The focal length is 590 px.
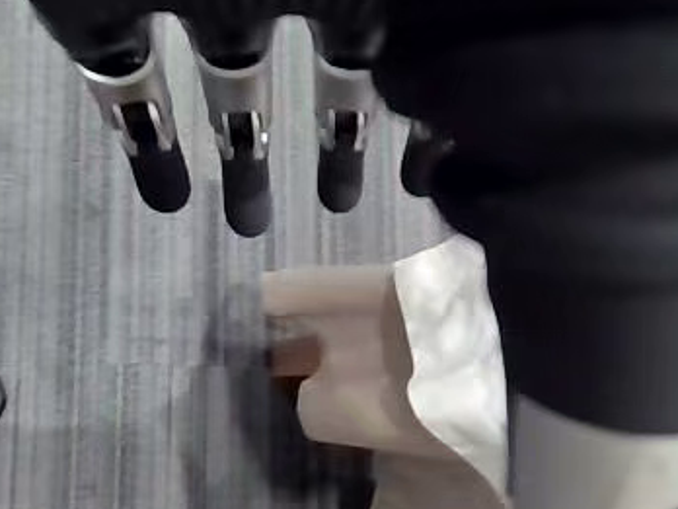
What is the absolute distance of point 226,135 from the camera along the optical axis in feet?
0.49

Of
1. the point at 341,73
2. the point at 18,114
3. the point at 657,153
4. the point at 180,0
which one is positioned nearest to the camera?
the point at 657,153

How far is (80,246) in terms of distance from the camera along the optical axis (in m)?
0.56

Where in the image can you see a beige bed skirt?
[414,502]

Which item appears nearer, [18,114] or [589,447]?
[589,447]

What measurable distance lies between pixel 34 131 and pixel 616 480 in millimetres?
600

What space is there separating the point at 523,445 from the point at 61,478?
560mm

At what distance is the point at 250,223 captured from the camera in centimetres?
17.4

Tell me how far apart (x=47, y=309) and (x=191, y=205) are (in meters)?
0.18

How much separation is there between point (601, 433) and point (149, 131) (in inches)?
4.67

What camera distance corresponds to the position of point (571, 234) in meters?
0.06

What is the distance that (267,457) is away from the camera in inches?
24.88

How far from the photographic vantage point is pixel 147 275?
23.32 inches

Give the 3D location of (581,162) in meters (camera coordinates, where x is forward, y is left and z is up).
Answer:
(0.054, -0.021, 0.008)

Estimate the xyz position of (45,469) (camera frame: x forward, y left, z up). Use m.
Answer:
(0.515, 0.270, -0.197)

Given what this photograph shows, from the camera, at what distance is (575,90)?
0.170 ft

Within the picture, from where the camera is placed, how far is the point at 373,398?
14.93 inches

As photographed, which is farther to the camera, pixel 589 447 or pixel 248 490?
pixel 248 490
